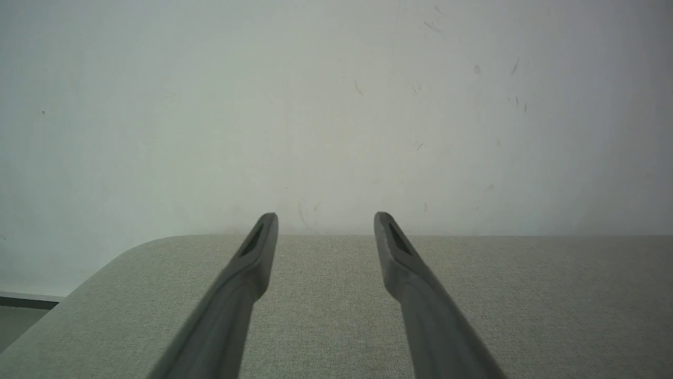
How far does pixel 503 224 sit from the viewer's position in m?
0.543

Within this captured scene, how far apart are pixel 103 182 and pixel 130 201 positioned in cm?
6.7

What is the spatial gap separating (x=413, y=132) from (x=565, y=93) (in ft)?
0.878

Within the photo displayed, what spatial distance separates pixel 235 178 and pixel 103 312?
30.8 centimetres

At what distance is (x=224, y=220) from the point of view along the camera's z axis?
22.73 inches

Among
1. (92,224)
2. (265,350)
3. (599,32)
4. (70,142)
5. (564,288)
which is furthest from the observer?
(92,224)

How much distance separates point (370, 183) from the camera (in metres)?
0.521

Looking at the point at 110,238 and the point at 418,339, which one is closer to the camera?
the point at 418,339

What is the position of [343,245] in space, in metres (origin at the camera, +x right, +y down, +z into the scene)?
(0.009, 0.070, 0.403)

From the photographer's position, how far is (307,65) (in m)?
0.434

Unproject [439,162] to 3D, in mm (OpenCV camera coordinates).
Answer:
(197, -73, 496)

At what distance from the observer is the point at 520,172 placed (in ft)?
1.623

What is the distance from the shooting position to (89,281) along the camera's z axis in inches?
14.00

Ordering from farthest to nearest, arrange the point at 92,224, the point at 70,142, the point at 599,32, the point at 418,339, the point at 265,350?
1. the point at 92,224
2. the point at 70,142
3. the point at 599,32
4. the point at 265,350
5. the point at 418,339

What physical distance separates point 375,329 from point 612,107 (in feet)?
1.870

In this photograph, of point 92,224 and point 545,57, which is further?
point 92,224

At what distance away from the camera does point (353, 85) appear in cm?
44.5

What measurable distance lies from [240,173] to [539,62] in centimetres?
57.2

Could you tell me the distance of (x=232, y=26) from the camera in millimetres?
413

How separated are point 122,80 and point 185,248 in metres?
0.337

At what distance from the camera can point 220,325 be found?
0.063 m

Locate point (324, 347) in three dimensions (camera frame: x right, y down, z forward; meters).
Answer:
(-0.011, 0.134, 0.233)

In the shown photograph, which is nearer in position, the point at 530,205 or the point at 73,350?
the point at 73,350
